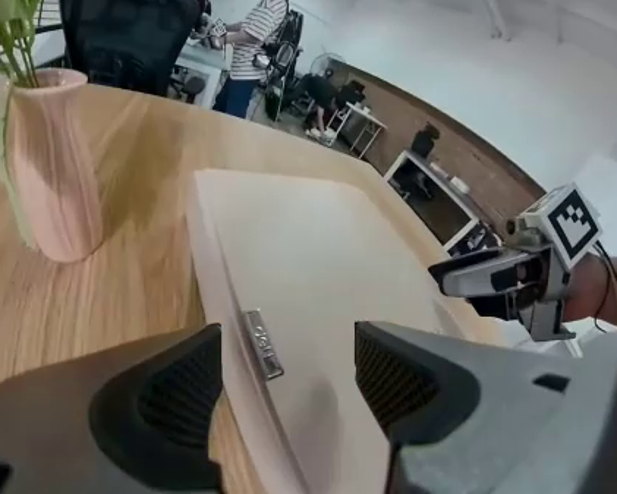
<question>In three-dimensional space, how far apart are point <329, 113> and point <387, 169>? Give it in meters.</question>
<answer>Around 1.437 m.</answer>
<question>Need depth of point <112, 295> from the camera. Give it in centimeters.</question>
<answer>The depth is 12.7 cm.</answer>
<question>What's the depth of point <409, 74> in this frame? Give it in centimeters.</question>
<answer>285.2 cm from the camera.</answer>
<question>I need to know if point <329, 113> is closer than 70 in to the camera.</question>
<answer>Nope.</answer>
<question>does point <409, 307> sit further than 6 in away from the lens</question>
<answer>Yep.</answer>
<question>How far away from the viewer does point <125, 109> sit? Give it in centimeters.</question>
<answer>It's 26.5 cm away.</answer>
